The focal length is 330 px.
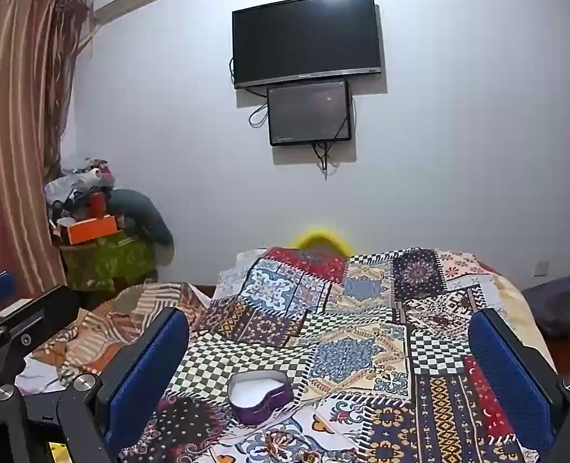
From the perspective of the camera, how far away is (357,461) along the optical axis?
0.288m

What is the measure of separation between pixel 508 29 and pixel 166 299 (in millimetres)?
1996

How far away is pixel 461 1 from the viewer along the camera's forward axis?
1170mm

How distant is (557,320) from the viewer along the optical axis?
1.084 meters

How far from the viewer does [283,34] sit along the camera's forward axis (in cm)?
140.4

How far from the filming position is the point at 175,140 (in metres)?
1.771

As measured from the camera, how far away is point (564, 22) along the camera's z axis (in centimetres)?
100.4

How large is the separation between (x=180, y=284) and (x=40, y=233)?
1.080m

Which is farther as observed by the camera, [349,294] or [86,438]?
[349,294]

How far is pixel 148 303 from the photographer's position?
47.90 inches

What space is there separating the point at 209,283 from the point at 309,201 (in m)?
0.797

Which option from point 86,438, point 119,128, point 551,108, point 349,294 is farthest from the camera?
point 119,128

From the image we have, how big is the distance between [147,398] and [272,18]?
67.27 inches

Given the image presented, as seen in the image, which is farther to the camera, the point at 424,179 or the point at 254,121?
the point at 254,121

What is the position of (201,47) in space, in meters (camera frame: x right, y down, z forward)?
(-0.491, -1.004, 1.596)

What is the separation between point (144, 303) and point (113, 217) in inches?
23.68

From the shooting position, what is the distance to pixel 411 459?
27.6cm

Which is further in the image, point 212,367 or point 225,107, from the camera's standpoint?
point 225,107

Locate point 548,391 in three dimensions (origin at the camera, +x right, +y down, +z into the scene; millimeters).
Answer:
(64, 42, 57)

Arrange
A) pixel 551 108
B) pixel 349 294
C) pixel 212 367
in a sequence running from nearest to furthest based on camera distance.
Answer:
pixel 212 367
pixel 349 294
pixel 551 108

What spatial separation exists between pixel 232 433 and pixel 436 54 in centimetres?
163.2

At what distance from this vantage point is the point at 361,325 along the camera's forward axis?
635mm

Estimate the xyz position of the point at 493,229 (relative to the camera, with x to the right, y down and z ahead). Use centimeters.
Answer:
(103.3, 0.0, 142.8)
